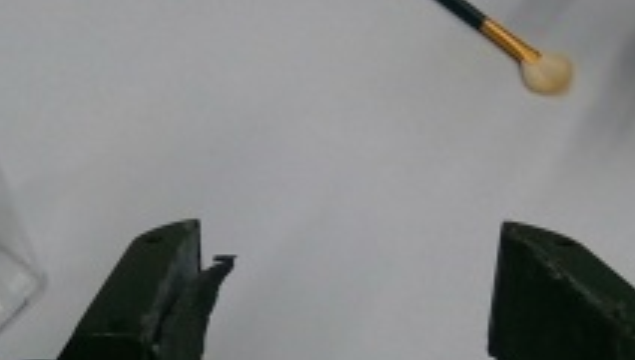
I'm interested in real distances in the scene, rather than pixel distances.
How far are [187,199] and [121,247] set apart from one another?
1.36 inches

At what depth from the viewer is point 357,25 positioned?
353 millimetres

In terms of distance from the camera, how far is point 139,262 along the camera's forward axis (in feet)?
0.287

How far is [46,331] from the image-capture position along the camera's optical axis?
0.762 feet

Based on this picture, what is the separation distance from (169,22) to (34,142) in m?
0.096

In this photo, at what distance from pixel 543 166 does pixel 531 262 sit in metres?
0.235

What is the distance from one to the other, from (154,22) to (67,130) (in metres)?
0.079

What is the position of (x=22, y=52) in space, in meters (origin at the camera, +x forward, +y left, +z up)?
(0.310, 0.141, 0.060)

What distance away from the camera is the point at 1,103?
0.291 metres

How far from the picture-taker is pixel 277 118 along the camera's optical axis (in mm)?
307

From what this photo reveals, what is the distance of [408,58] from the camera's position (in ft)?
1.125

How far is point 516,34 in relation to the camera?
36.6cm

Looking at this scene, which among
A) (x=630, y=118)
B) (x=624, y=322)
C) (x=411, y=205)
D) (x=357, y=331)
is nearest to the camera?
(x=624, y=322)

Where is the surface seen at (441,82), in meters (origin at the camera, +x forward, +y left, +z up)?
(0.336, -0.062, 0.049)

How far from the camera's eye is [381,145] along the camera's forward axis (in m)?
0.306

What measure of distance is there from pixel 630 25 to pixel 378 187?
0.199 metres

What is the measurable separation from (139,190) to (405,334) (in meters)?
0.125

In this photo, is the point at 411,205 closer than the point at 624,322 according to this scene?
No

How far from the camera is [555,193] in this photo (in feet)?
0.996

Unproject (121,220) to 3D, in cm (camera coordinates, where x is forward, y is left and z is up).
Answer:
(26.3, 8.0, -1.7)

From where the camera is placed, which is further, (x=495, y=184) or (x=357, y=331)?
(x=495, y=184)

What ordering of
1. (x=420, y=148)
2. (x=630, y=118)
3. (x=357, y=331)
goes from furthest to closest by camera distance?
(x=630, y=118), (x=420, y=148), (x=357, y=331)

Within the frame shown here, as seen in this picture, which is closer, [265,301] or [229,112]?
[265,301]
